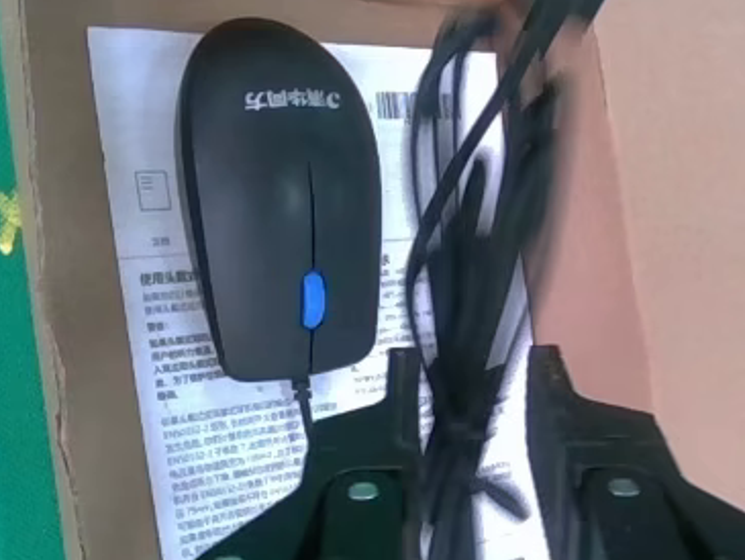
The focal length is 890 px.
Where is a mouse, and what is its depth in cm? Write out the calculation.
Location: (276, 205)
Edge pixels: (270, 21), (294, 384)
Apparent span = sqrt((294 - 270)^2 + (384 - 21)^2) = 364 px
True span: about 10.2 cm
Distance from the camera = focal length * true span / apparent span = 890 * 10.2 / 364 = 24.9 cm
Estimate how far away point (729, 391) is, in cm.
31.9
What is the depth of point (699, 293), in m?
0.31
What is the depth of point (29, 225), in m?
0.22
